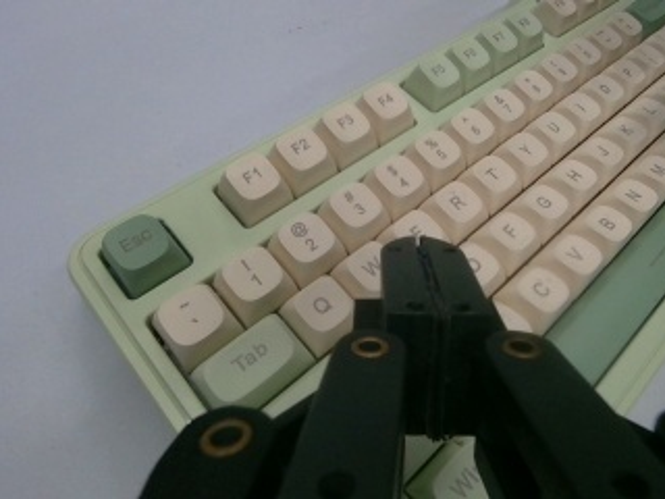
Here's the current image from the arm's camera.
(1) How far back from the lens is the spot at [591, 304]? Use a full sentence.
Solution: The distance from the camera to the spot at [591, 304] is 128 mm.
(2) distance from camera to the spot at [316, 173]? Use a full sentence.
Solution: The spot at [316, 173] has a depth from the camera of 149 mm.
(3) Depth estimate for the spot at [663, 308], please. Use a full sentence.
Solution: The spot at [663, 308] lies at roughly 131 mm from the camera.
(4) For the log: distance between the spot at [206, 275] and the spot at [341, 169]? Use a full sentence.
Solution: The real-world distance between the spot at [206, 275] and the spot at [341, 169] is approximately 58 mm.
(5) What's the distance from my viewpoint to the spot at [341, 169]? Use a full sentence.
Solution: The distance between the lens and the spot at [341, 169] is 156 mm.
(6) What's the z-distance of the spot at [136, 454] from the camera? Use a full sentence.
Solution: The estimated depth of the spot at [136, 454] from the camera is 134 mm.
